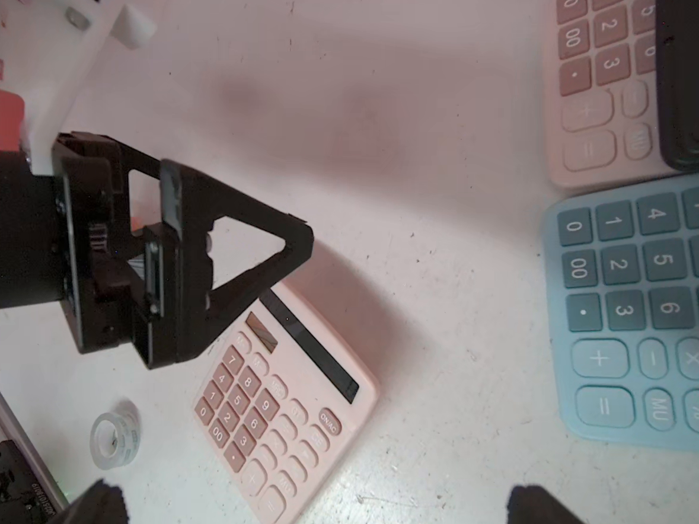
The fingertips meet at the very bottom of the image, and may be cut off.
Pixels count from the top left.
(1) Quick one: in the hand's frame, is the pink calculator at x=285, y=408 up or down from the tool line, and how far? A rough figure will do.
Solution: Down by 11 centimetres.
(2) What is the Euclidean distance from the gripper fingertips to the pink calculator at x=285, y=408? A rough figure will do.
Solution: 19 centimetres.
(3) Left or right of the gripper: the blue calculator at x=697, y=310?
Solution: Right.
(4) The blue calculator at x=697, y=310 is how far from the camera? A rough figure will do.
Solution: 18 centimetres.
